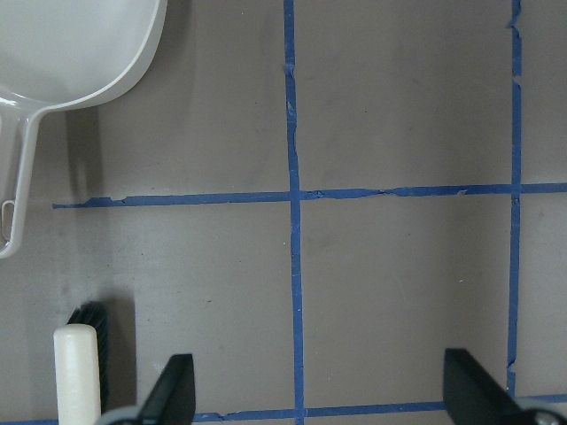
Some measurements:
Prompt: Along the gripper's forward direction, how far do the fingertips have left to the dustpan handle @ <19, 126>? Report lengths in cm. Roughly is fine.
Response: About 21 cm.

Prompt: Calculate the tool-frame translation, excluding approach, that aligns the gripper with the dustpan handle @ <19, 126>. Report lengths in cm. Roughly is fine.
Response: Left: 25 cm / up: 11 cm.

